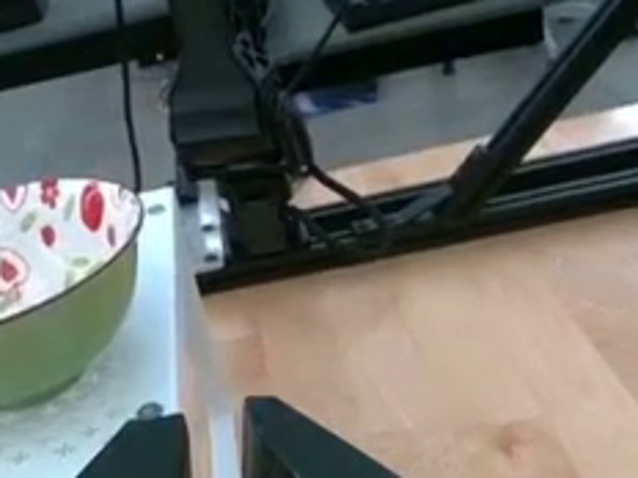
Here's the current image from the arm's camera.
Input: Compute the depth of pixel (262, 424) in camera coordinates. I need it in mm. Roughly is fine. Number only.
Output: 96
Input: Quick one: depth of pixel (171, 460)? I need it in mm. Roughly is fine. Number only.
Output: 84
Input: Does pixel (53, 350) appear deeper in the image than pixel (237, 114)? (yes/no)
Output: No.
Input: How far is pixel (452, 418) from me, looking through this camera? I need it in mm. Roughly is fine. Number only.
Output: 522
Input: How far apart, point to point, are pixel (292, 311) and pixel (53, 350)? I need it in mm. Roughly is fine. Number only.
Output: 365
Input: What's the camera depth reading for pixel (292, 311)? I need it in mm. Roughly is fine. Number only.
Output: 646
